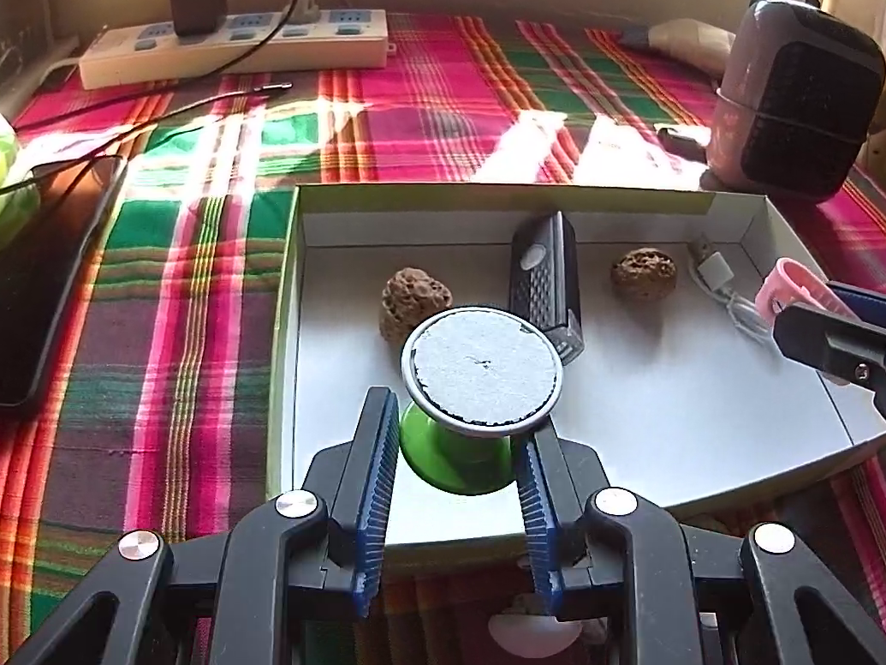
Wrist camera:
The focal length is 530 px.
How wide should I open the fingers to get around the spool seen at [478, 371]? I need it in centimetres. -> I'd put it at 2.9 centimetres.
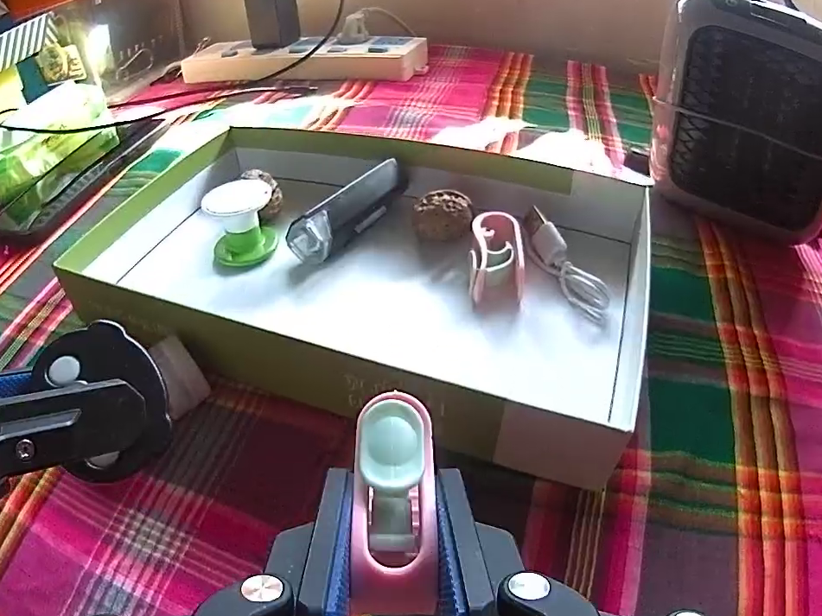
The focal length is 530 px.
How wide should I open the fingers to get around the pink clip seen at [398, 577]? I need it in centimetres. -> I'd put it at 1.7 centimetres.
